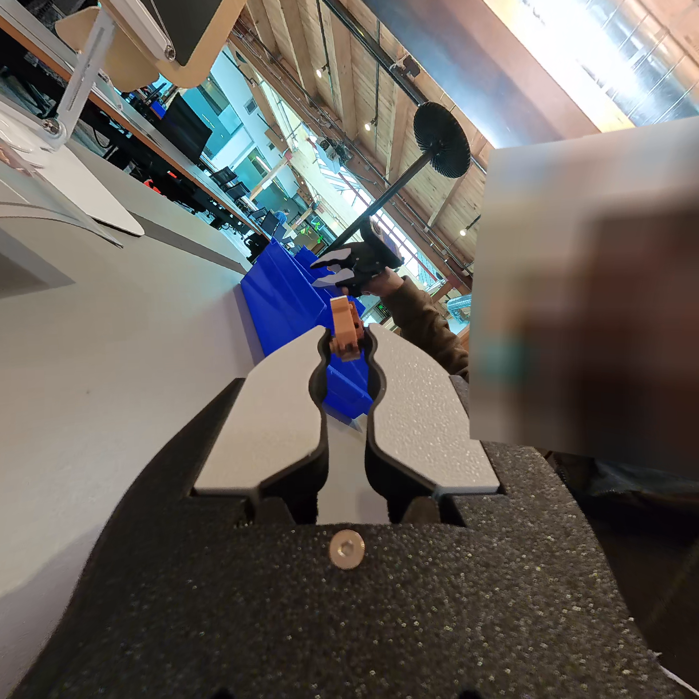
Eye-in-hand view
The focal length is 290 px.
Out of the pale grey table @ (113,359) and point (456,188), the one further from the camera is point (456,188).
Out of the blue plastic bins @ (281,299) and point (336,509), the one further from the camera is the blue plastic bins @ (281,299).
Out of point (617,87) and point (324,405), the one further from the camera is point (617,87).
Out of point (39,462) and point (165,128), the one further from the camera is point (165,128).
